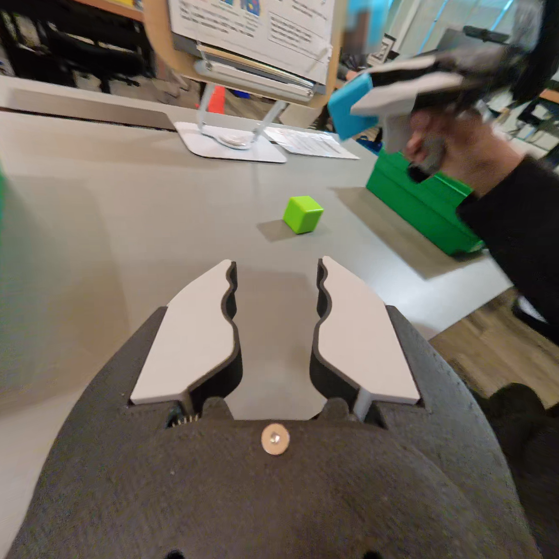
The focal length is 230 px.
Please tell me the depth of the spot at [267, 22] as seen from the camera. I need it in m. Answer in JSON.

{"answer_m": 0.370}

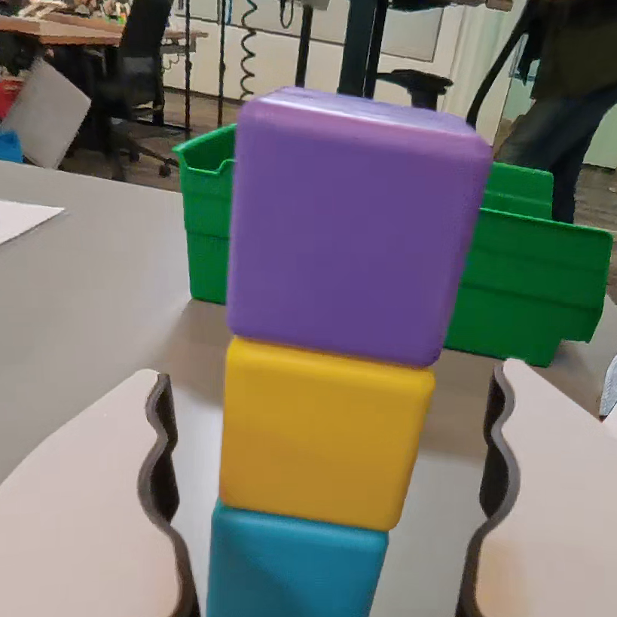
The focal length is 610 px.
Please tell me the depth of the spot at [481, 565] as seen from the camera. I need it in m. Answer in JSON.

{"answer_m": 0.073}

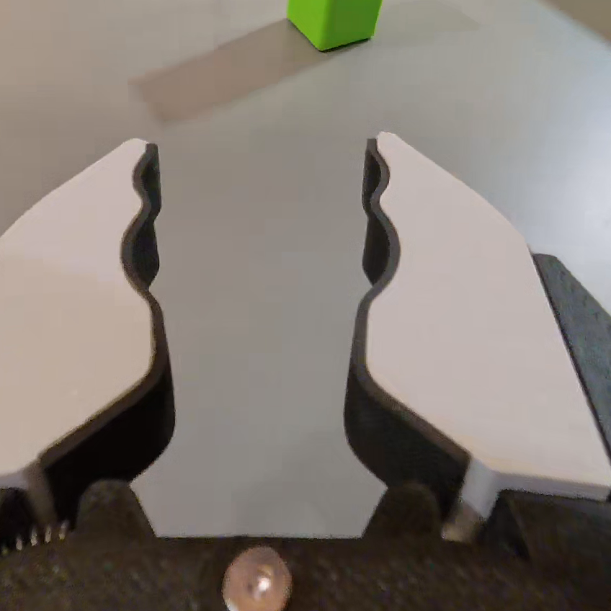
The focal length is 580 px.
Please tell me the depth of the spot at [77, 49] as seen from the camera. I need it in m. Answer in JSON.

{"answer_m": 0.298}

